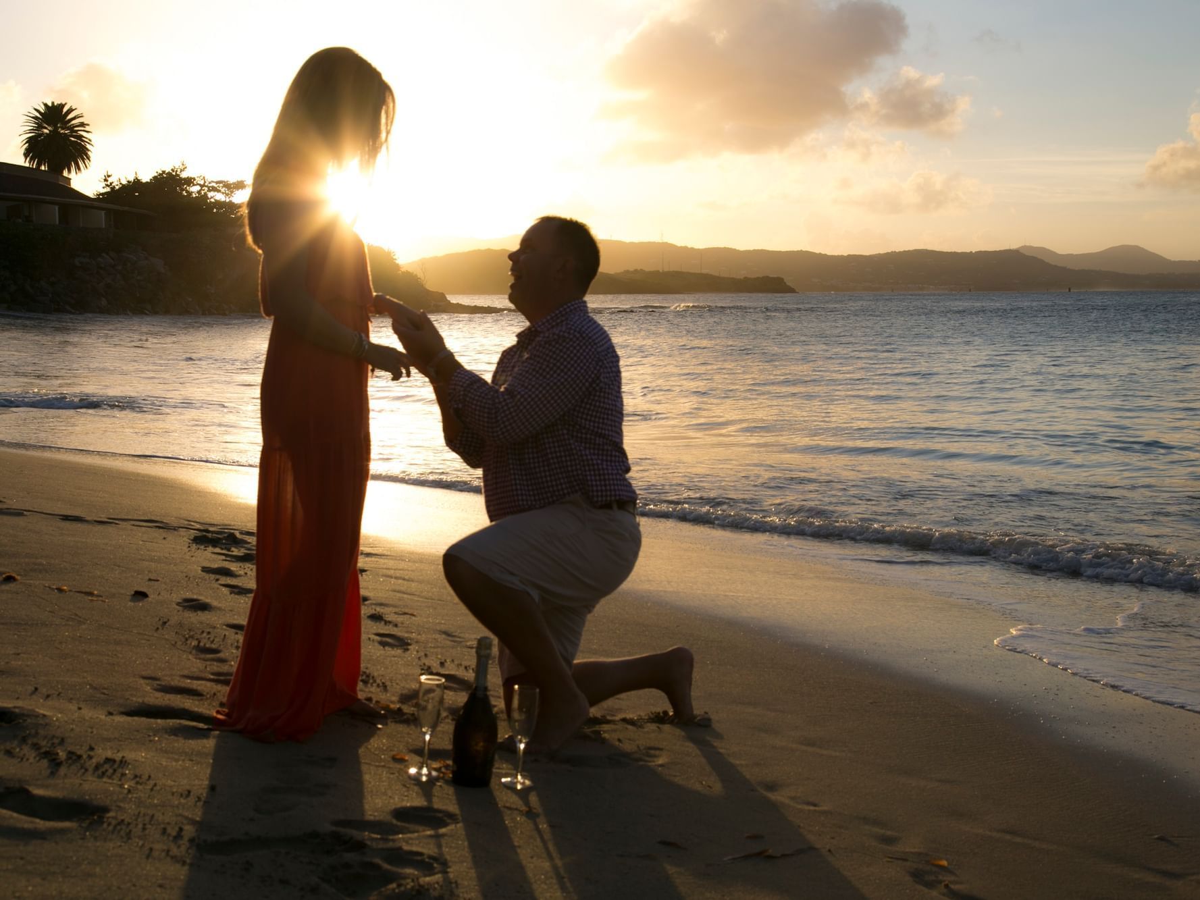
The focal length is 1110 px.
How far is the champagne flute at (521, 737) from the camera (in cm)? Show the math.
Edges: (524, 684), (515, 790)
Actual span ~ 29.8 cm
Apparent span = sqrt((524 - 515)**2 + (790 - 684)**2) = 106 px
Depth = focal length * actual span / apparent span = 1110 * 29.8 / 106 = 312.1 cm
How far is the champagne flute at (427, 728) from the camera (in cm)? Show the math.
Edges: (430, 674), (421, 782)
Actual span ~ 30.0 cm
Apparent span = sqrt((430 - 421)**2 + (782 - 674)**2) = 108 px
Depth = focal length * actual span / apparent span = 1110 * 30.0 / 108 = 308.3 cm
